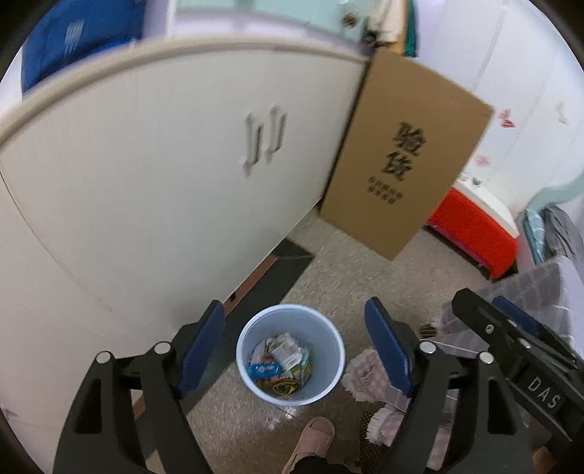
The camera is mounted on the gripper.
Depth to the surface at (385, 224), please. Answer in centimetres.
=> The surface at (385, 224) sits about 92.0 centimetres away.
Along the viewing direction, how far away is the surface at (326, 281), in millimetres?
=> That's 893 millimetres.
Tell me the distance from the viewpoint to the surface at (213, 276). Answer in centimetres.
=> Somewhere near 53.1 centimetres.
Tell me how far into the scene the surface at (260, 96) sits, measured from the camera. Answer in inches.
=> Maybe 12.0 inches.
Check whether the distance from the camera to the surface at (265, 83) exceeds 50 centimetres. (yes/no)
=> no
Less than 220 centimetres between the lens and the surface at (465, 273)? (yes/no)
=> yes
